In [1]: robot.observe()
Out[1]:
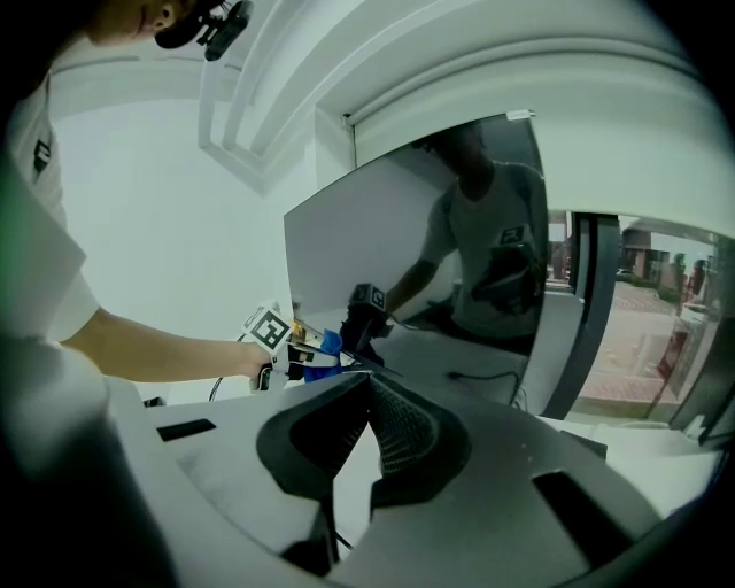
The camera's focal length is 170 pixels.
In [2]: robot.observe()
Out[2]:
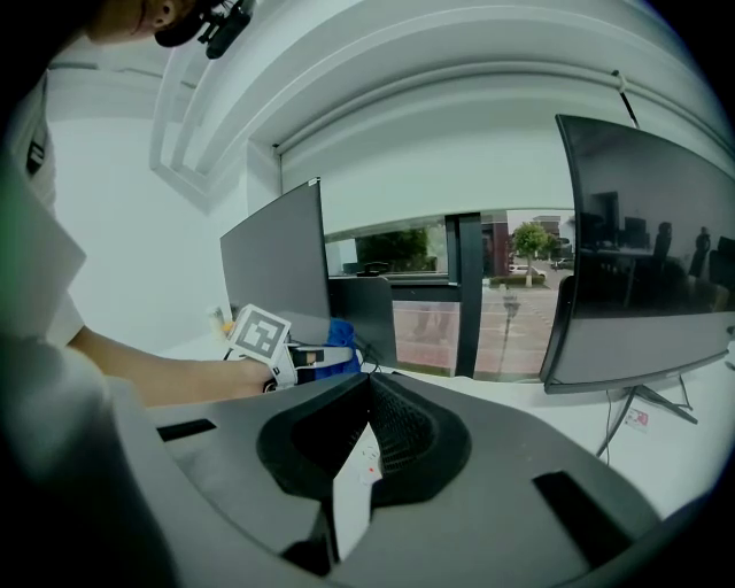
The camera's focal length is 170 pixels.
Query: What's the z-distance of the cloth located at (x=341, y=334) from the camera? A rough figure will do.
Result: 29 cm.
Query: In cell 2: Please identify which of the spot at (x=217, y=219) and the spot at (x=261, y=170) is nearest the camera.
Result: The spot at (x=261, y=170).
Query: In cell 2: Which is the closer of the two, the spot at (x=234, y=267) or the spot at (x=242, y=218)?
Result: The spot at (x=234, y=267).
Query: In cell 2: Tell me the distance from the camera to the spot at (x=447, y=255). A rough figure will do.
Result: 62 cm.
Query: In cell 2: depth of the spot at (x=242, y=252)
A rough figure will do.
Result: 48 cm.
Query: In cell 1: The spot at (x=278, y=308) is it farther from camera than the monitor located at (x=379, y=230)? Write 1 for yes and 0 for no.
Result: 1
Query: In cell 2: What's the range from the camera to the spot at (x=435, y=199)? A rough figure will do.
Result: 53 cm.
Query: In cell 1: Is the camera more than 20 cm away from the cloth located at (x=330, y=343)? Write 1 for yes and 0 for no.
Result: 1
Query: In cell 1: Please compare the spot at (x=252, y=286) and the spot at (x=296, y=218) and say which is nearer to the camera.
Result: The spot at (x=296, y=218).
